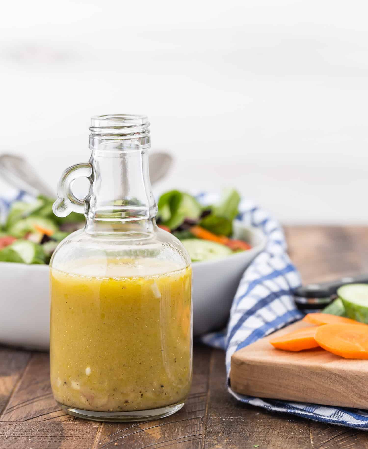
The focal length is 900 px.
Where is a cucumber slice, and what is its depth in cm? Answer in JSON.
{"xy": [204, 249], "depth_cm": 58.2}
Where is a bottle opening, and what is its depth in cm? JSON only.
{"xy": [119, 125], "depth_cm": 42.3}
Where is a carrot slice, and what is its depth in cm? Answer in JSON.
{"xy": [328, 319], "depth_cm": 50.3}
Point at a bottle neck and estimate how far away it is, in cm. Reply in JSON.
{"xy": [120, 190], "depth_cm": 43.0}
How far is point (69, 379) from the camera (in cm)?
43.5
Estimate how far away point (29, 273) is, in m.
0.511
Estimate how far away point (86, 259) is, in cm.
43.2
